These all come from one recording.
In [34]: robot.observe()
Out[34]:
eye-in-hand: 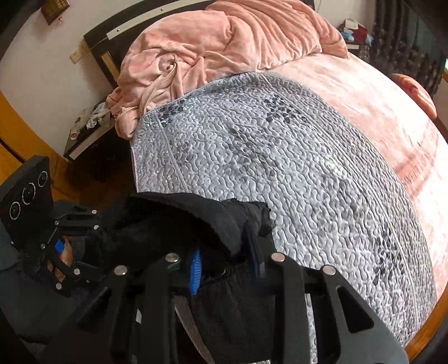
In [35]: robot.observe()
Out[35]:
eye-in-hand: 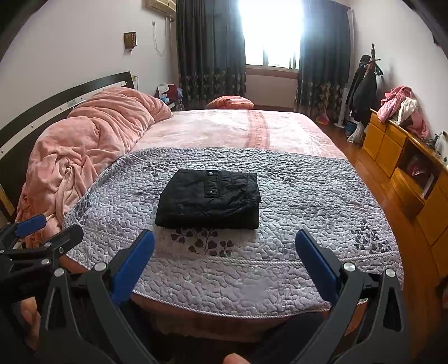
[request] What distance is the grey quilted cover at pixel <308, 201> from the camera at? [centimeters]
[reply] 59.3 cm
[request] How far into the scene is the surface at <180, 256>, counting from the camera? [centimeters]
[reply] 45.3 cm
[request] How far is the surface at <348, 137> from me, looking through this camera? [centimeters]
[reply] 239.7 cm
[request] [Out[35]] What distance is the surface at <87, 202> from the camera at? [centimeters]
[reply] 56.3 cm
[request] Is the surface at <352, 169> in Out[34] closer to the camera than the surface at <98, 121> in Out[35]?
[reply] yes
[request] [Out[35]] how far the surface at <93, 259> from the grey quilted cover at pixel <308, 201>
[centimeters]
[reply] 79.5 cm
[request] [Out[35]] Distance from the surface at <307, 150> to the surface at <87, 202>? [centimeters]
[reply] 117.1 cm
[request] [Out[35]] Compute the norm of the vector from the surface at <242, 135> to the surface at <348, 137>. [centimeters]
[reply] 251.2 cm
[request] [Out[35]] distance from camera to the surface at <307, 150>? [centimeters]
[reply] 92.2 cm
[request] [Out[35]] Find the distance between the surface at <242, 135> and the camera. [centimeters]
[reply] 109.1 cm
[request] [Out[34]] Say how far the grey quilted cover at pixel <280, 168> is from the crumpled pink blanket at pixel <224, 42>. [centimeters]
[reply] 57.3 cm
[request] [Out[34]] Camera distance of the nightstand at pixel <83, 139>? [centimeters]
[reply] 81.2 cm
